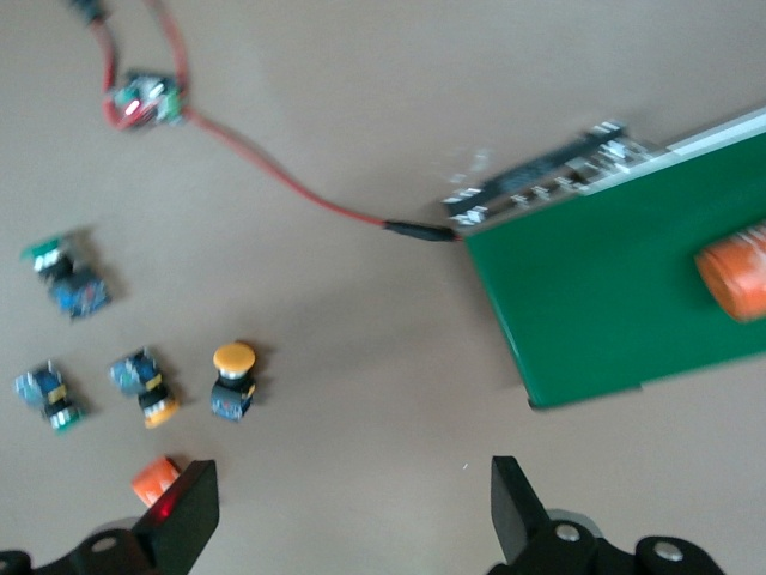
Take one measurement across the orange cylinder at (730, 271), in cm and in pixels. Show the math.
True size ~ 4.8 cm
Edge pixels: (730, 236), (730, 315)
Apparent size = 315 - 236 = 79 px
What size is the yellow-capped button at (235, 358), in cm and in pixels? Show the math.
True size ~ 4.0 cm
Edge pixels: (213, 358), (255, 358)
Apparent size = 255 - 213 = 42 px
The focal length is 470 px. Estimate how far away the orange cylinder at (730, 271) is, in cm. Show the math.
Depth = focal length * true size / apparent size = 470 * 4.8 / 79 = 28.6 cm
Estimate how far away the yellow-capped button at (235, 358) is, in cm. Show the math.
Depth = focal length * true size / apparent size = 470 * 4.0 / 42 = 44.8 cm
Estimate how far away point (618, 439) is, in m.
0.433
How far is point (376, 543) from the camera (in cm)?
55.9
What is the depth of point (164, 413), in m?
0.503
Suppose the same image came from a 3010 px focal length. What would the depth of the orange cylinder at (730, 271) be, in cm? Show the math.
Depth = focal length * true size / apparent size = 3010 * 4.8 / 79 = 182.9 cm
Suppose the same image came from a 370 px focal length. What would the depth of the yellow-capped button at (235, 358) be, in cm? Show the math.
Depth = focal length * true size / apparent size = 370 * 4.0 / 42 = 35.2 cm
